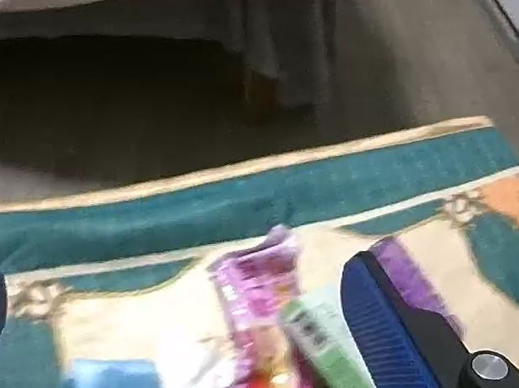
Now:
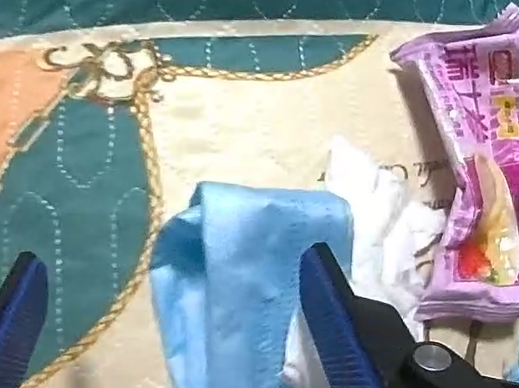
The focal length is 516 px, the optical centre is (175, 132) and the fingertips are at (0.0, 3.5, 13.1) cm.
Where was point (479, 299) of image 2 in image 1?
out of view
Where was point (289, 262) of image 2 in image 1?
out of view
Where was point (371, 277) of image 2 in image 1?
out of view
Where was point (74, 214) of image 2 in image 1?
[17, 382]
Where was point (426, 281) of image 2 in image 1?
out of view
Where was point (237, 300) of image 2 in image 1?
out of view
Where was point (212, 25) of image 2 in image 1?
[94, 265]
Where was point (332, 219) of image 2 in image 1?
[142, 374]
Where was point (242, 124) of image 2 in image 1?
[115, 323]
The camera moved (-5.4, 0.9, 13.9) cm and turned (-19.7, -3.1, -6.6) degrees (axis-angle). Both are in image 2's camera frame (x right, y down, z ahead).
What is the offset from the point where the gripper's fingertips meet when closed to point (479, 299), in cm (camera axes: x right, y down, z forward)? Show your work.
In image 1: out of view, so can't triangulate
Depth ≈ 14.8 cm
Right of the camera ≈ 10.4 cm
Down from the camera ≈ 5.8 cm
From the fingertips = (right, down, depth) - fingertips = (10.4, 5.8, 14.8) - (0.0, 3.5, 13.1) = (10.4, 2.3, 1.7) cm
If I closed now, would that point be between the fingertips? no
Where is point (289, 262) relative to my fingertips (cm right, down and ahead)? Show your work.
In image 1: out of view, so can't triangulate
Depth ≈ 13.3 cm
Right of the camera ≈ 3.1 cm
Down from the camera ≈ 3.5 cm
From the fingertips = (right, down, depth) - fingertips = (3.1, 3.5, 13.3) - (0.0, 3.5, 13.1) = (3.1, 0.0, 0.2) cm
If I closed now, would that point be between the fingertips? maybe
